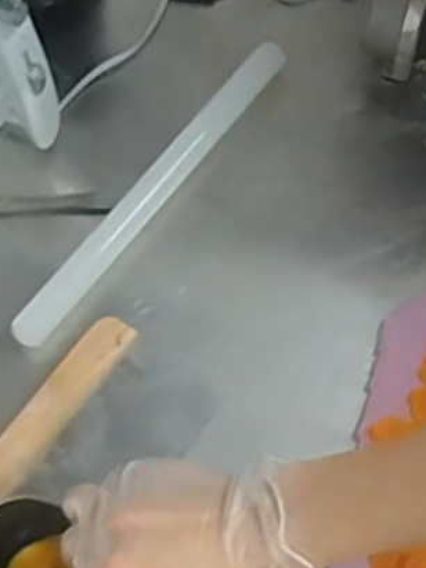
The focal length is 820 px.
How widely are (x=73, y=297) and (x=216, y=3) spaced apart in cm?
35.2

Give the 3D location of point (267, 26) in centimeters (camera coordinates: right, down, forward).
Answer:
(5.3, -24.5, 81.2)

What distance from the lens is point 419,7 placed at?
2.118 feet

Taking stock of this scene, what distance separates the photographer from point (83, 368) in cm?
58.6

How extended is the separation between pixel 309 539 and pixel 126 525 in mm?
95

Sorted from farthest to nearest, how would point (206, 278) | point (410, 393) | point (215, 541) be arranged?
1. point (206, 278)
2. point (410, 393)
3. point (215, 541)

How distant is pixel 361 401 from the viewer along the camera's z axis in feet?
1.92

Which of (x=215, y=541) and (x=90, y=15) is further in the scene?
(x=90, y=15)

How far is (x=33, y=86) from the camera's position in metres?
0.62

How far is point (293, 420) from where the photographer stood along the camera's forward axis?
58.1 centimetres

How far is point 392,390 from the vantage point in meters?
0.58

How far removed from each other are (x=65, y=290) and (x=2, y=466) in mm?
137

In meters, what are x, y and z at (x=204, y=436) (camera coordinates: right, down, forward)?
(-0.006, 0.109, 0.578)

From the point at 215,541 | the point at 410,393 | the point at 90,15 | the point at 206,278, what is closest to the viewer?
the point at 215,541

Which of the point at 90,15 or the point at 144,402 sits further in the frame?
the point at 90,15

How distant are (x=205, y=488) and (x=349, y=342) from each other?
224mm

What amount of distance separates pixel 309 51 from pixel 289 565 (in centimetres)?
49.7

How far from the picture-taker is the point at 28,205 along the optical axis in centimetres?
67.4

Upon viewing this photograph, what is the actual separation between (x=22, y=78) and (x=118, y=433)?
26.3 centimetres

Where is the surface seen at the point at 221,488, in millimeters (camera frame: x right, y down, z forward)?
(5, 106, 416)

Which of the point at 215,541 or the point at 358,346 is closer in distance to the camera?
the point at 215,541

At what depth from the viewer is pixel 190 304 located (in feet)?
2.07

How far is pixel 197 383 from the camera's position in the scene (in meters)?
0.60
